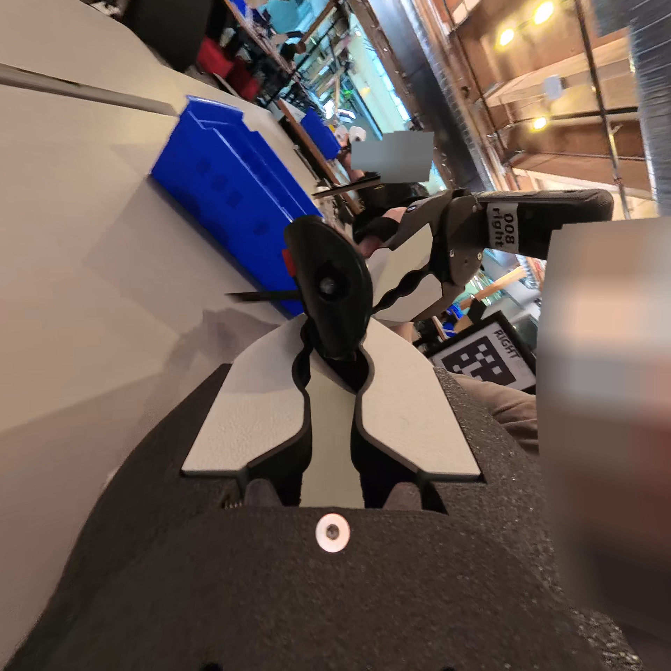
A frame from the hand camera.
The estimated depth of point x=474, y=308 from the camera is 142.5 inches.
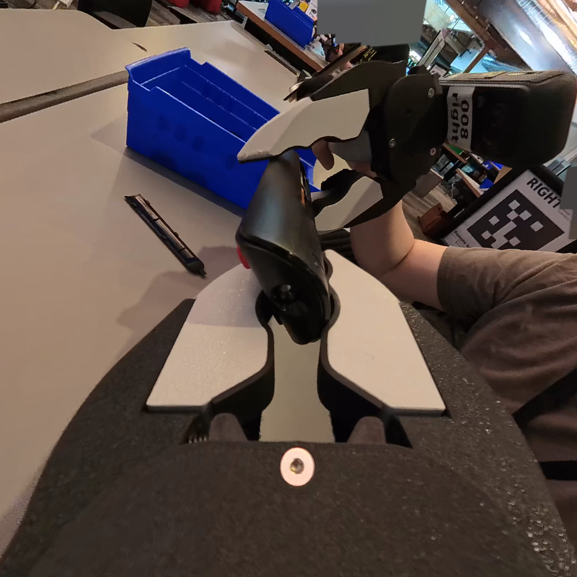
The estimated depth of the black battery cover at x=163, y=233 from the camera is 12.9 inches.
